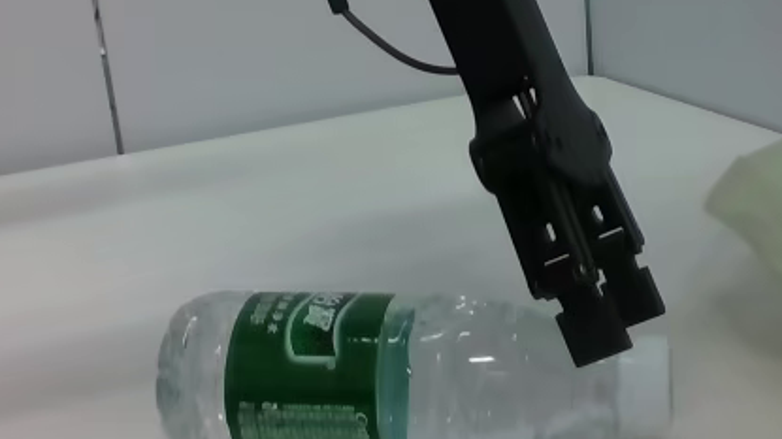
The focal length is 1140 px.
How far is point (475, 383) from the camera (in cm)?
37.8
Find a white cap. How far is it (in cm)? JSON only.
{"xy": [647, 381], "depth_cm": 37.7}
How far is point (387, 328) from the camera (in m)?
0.386
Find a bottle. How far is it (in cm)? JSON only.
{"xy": [287, 381], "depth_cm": 38.3}
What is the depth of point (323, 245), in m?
0.630
